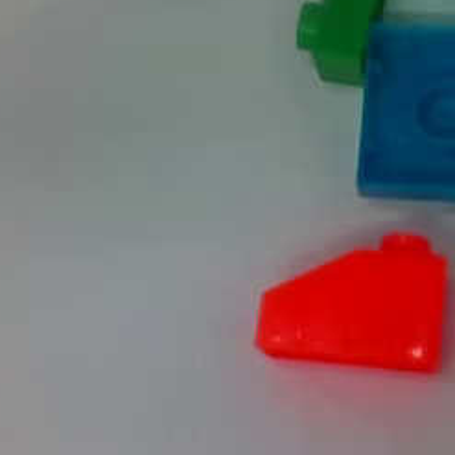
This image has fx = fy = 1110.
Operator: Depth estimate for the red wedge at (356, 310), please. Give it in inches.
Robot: 7.6 inches
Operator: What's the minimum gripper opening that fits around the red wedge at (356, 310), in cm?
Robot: 2.0 centimeters
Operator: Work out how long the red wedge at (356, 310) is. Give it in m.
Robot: 0.031 meters
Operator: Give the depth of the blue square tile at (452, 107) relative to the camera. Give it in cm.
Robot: 20.7 centimeters
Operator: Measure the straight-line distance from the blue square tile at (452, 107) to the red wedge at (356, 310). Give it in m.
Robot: 0.042 meters
